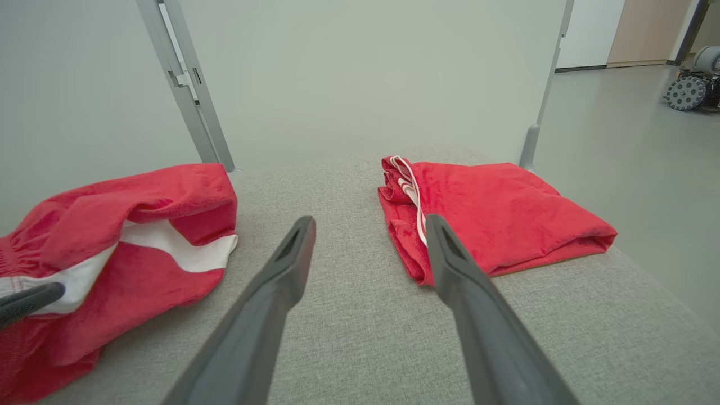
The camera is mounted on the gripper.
Can you tell how far pixel (432, 66) is from the camera?
29 in, roughly.

Can you tell how far pixel (129, 85) is from the camera?
25 in, roughly.

Can you tell how far pixel (144, 297) is from the camera?
8 in, roughly.

